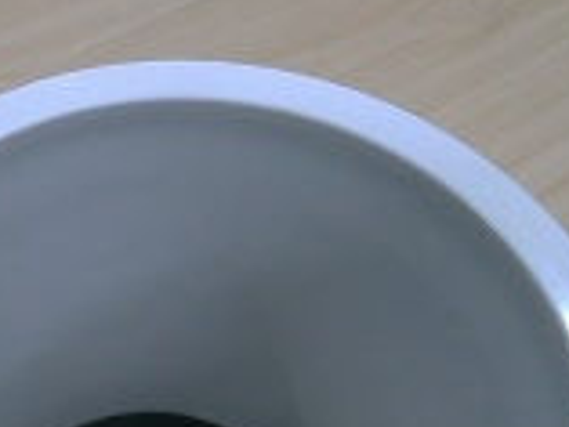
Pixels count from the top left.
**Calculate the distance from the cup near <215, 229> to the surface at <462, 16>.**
0.208 metres

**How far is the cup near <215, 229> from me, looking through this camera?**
0.102 metres

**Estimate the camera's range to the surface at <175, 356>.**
0.122 metres

